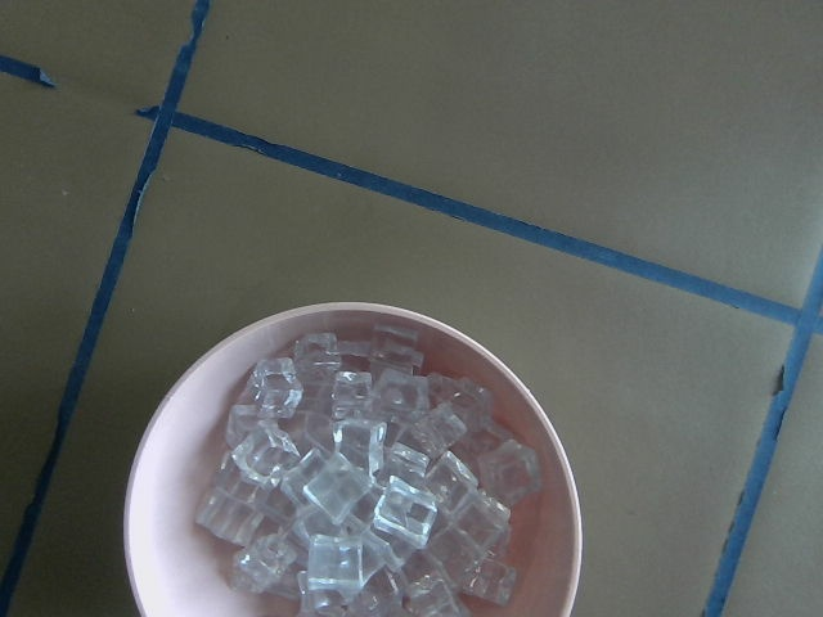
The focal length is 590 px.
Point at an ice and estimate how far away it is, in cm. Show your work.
Location: (509, 468)
Edges: (484, 486), (536, 459)
Size in the image = √((536 − 484)² + (486 − 459)²) = 59 px
Real size ≈ 3.1 cm
Distance = focal length × real size / size in the image = 590 × 3.1 / 59 = 31.0 cm
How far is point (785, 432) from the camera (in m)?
0.351
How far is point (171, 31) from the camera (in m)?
0.371
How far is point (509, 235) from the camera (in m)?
0.360
